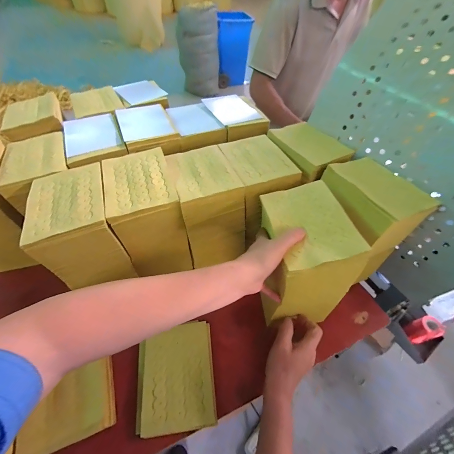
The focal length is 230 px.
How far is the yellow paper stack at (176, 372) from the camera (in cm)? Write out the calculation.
Endpoints: (176, 326), (176, 433)
True span ≈ 18.9 cm
Span in pixels = 433 - 326 = 107 px
Distance = focal length × true span / span in pixels = 230 × 18.9 / 107 = 40.6 cm
